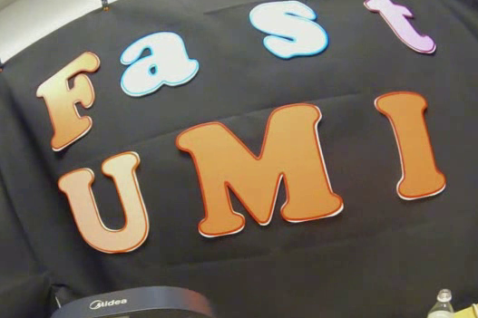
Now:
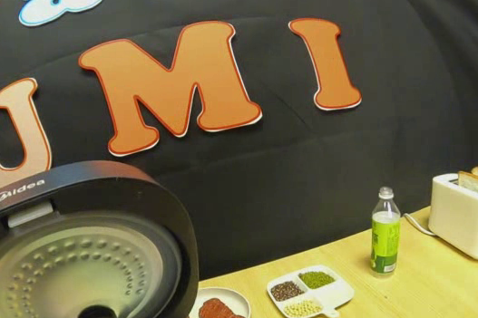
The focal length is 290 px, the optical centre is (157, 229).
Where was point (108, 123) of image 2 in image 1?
[200, 205]
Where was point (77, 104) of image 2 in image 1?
[174, 182]
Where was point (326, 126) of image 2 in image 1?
[405, 215]
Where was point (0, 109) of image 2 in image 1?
[106, 176]
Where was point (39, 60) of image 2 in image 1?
[141, 134]
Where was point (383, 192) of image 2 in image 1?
[442, 294]
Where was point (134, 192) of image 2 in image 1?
[186, 317]
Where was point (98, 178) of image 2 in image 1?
[162, 308]
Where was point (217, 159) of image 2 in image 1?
[296, 248]
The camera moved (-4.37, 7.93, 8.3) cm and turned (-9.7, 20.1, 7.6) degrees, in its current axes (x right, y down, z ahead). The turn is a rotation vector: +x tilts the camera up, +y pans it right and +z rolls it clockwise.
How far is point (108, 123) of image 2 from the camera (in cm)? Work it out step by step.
In image 1: (200, 205)
Lens distortion: too large to triangulate
Estimated depth ≈ 60.9 cm
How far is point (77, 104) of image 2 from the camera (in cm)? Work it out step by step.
In image 1: (174, 182)
Lens distortion: too large to triangulate
Estimated depth ≈ 59.4 cm
